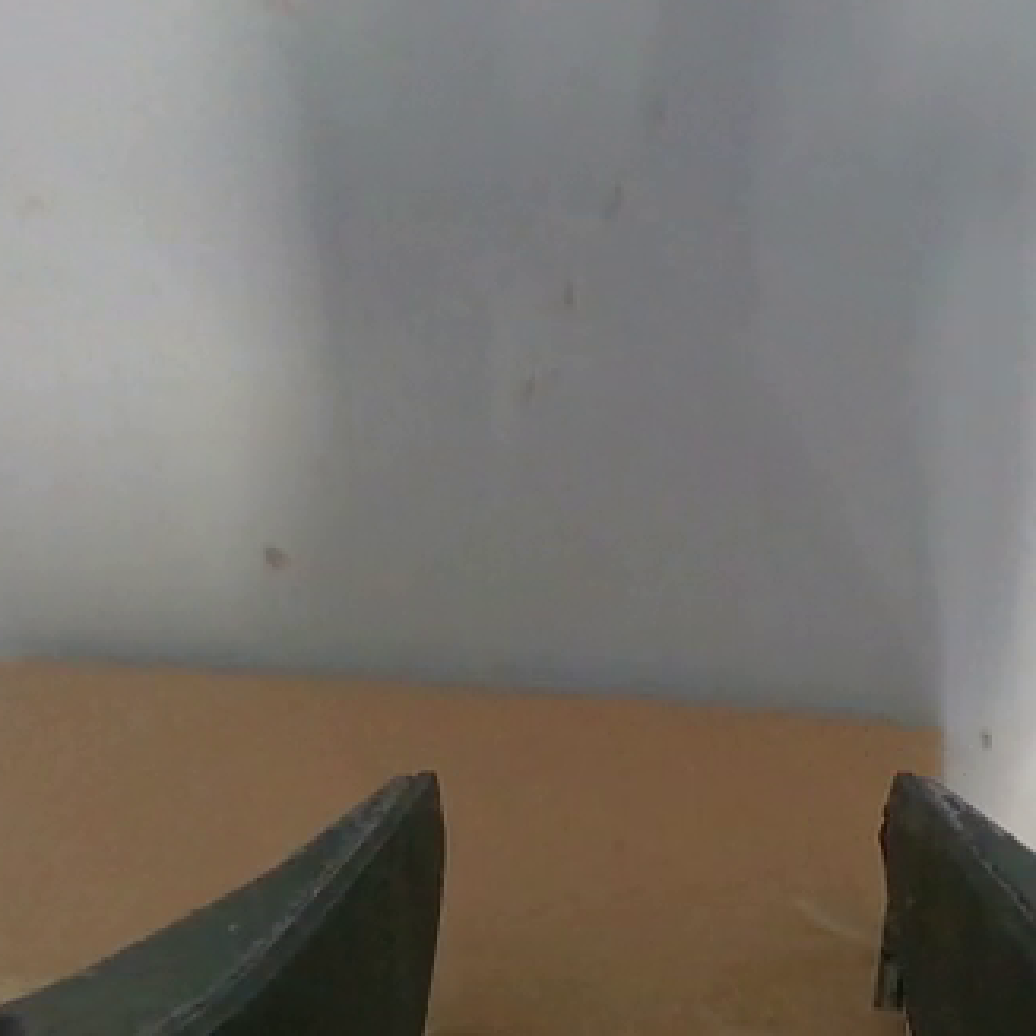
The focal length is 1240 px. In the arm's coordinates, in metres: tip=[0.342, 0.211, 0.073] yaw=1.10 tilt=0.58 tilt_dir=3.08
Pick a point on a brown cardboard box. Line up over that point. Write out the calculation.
Brown cardboard box: pixel (666, 869)
Where the gripper would land: (759, 642)
Gap right in the image ≈ -0.005 m
Gap up in the image ≈ -0.021 m
Image right, in the arm's axes = (cos(yaw), sin(yaw)) = (cos(1.10), sin(1.10)) = (0.454, 0.891)
Image up, in the arm's axes = (-sin(yaw), cos(yaw)) = (-0.891, 0.454)
Move = gap right × image right + gap up × image up = -0.005 × (0.454, 0.891) + (-0.021) × (-0.891, 0.454) = (0.016, -0.014) m
Goal = tip + move = (0.342, 0.211) + (0.016, -0.014) = (0.358, 0.197) m
Length of the move = √(0.016² + (-0.014)²) = 0.021 m
Already lined up (within 0.02 m)? 0.021 ≥ 0.02, so no
